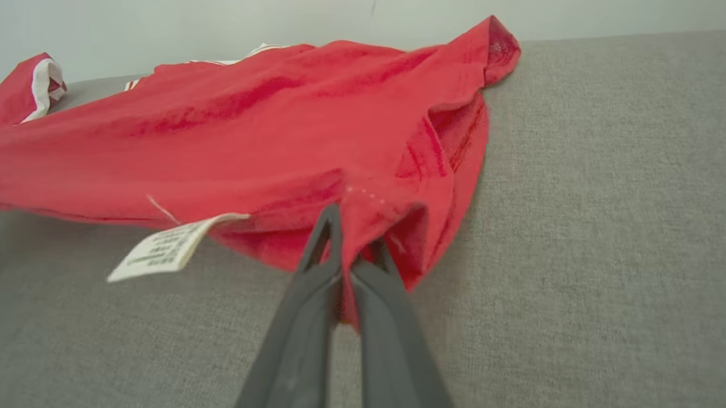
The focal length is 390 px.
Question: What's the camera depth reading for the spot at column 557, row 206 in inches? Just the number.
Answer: 7.5

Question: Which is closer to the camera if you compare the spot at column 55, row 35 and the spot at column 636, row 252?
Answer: spot at column 636, row 252

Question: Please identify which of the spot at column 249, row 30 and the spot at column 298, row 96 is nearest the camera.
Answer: spot at column 298, row 96

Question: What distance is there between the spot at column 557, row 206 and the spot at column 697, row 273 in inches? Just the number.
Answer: 2.4

